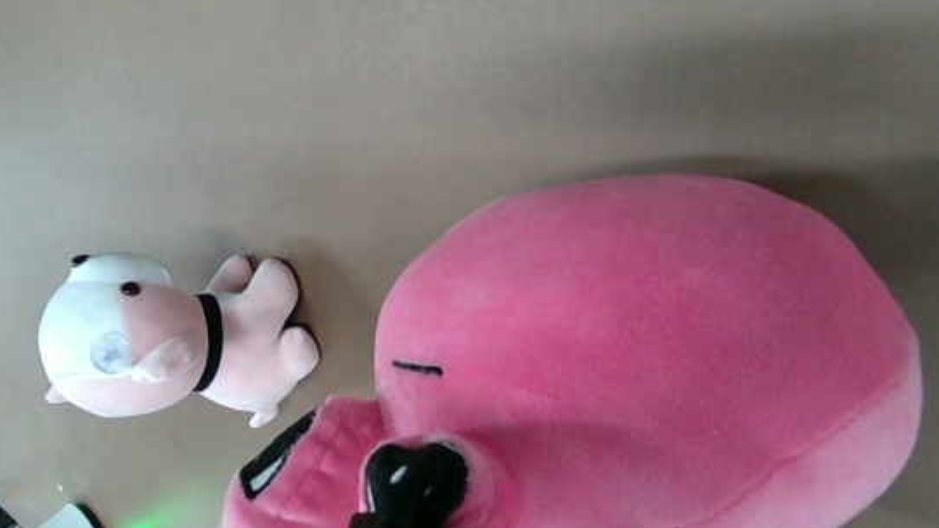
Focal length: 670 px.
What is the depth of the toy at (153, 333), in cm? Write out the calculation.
Real size: about 18.4 cm
Edge pixels: (41, 326), (315, 345)
Size in the image = sqrt((315 - 41)^2 + (345 - 326)^2) = 275 px
Distance = focal length * real size / size in the image = 670 * 18.4 / 275 = 44.8 cm
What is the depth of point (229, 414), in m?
0.664
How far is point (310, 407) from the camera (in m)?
0.564
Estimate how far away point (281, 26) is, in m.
0.436
